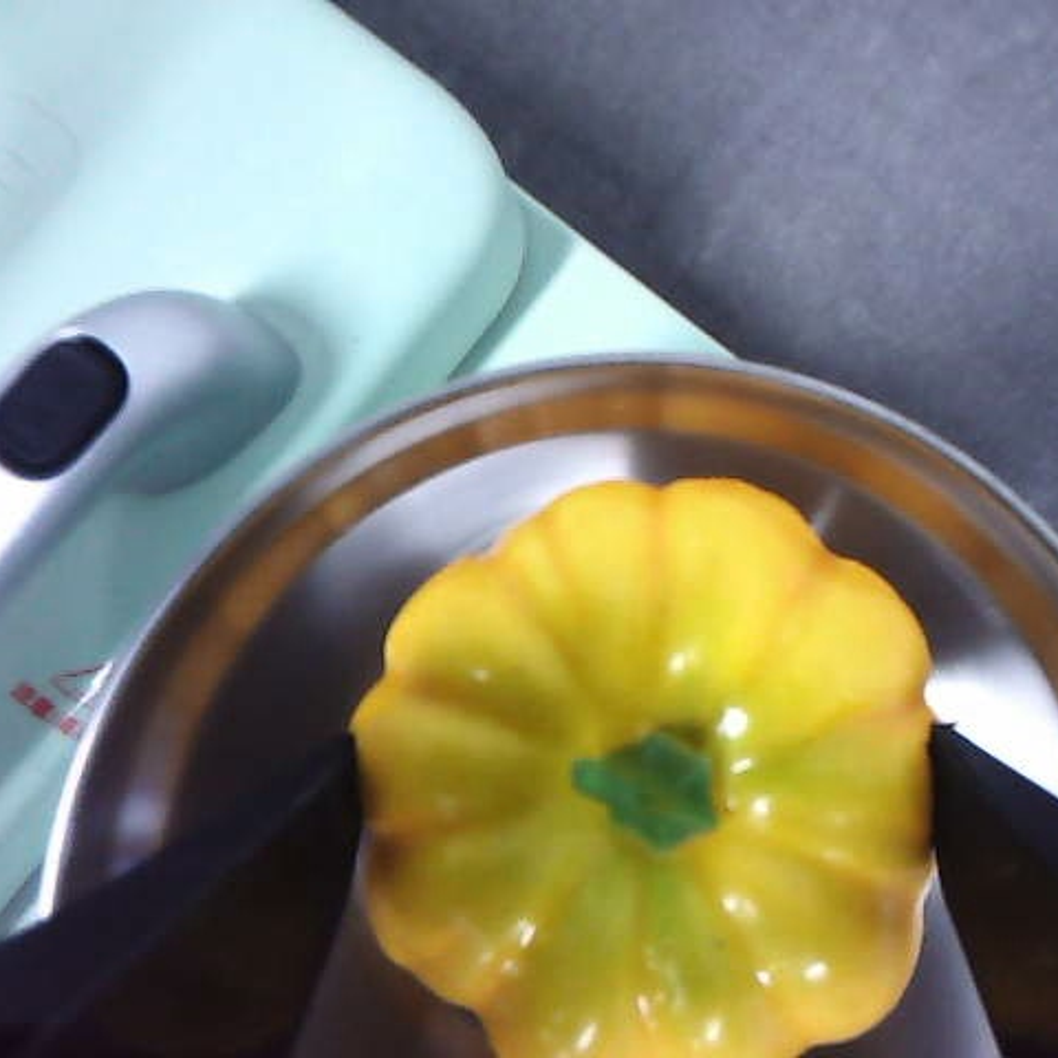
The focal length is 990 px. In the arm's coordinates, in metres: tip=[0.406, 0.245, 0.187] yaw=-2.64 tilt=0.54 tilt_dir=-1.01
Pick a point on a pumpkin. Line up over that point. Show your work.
Pumpkin: at (657, 761)
Where the gripper would land: (649, 764)
Offset right in the picture ≈ 0.001 m
Offset up in the picture ≈ 0.002 m
Picture right, in the arm's axes = (cos(yaw), sin(yaw)) = (cos(-2.64), sin(-2.64)) = (-0.877, -0.481)
Picture up, in the arm's axes = (-sin(yaw), cos(yaw)) = (0.481, -0.877)
Move = offset right · picture right + offset up · picture up = 0.001 · (-0.877, -0.481) + 0.002 · (0.481, -0.877) = (0.000, -0.002) m
New position = tip + move = (0.406, 0.245) + (0.000, -0.002) = (0.406, 0.243) m
Length of the move = √(0.000² + (-0.002)²) = 0.002 m
Already lined up (within 0.02 m)? 0.002 < 0.02, so yes
